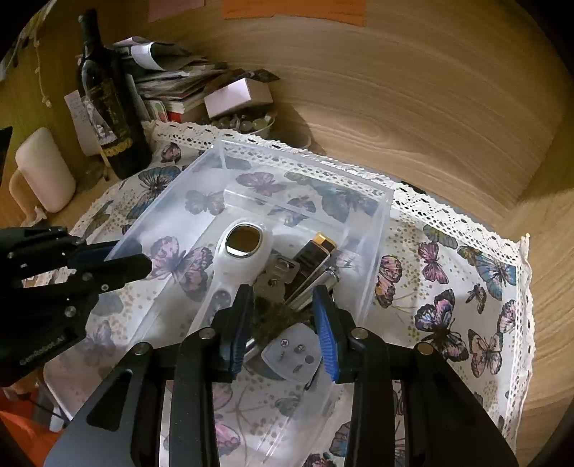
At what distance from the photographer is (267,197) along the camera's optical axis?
9.58 inches

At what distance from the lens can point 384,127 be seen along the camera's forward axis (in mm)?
257

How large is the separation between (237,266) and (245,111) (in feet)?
0.755

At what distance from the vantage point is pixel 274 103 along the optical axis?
0.297m

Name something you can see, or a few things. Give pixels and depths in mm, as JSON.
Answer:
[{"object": "white plug", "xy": [292, 352], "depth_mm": 129}]

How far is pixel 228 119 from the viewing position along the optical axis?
261mm

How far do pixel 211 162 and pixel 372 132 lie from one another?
0.741ft

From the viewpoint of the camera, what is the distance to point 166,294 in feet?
0.577

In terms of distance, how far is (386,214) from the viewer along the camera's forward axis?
148 millimetres

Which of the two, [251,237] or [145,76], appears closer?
[251,237]

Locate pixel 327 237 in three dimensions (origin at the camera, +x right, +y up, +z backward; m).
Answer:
(0.043, 0.001, -0.202)

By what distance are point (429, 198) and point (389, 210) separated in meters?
0.130

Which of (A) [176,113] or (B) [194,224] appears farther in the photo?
(A) [176,113]

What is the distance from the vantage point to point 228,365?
0.220 ft

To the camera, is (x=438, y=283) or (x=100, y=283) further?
(x=438, y=283)

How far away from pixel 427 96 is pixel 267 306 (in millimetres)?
305

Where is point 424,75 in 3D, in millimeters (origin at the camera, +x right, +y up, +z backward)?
(176, 200, -173)

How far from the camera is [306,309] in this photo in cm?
15.6
